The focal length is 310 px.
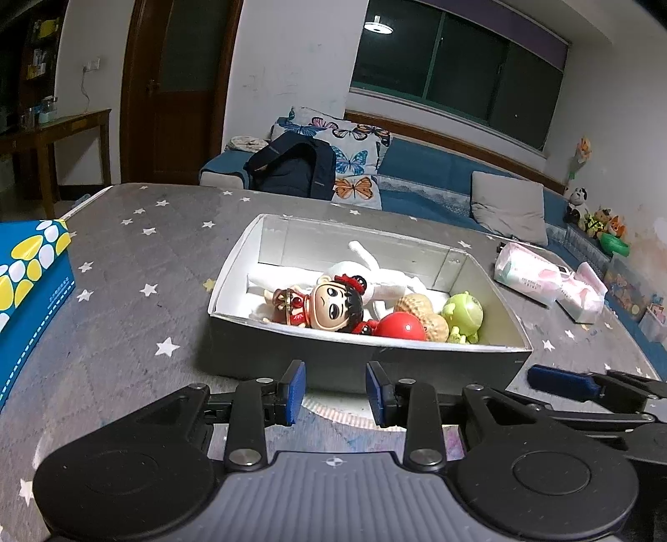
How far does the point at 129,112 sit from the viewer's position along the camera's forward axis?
5.106 ft

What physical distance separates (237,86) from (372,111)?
1.02 m

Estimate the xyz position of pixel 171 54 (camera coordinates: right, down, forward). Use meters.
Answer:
(-1.178, -1.728, 1.485)

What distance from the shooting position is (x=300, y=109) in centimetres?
155.0

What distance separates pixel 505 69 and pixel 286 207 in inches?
110.51

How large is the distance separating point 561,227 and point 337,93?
6.234 feet

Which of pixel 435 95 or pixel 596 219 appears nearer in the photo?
pixel 596 219

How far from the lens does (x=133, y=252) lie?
36.2 cm

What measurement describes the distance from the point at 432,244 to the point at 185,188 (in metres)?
0.51

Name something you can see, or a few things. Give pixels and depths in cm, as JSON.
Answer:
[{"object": "peanut toy", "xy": [425, 313], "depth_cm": 30.6}, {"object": "white plush toy", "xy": [375, 271], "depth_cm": 33.9}, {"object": "black-haired doll", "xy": [333, 306], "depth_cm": 26.7}, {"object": "red ball", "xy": [401, 327], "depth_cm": 27.1}]

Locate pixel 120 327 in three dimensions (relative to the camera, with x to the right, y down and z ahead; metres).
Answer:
(-0.217, 0.033, 0.257)

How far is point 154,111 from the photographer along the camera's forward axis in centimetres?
172.8

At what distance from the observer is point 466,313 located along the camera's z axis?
311 mm

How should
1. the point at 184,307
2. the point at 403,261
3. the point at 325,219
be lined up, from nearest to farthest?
the point at 184,307
the point at 403,261
the point at 325,219

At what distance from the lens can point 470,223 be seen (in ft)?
5.63

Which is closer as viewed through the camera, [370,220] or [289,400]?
[289,400]

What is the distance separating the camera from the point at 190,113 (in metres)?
1.76

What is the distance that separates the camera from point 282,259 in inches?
14.98
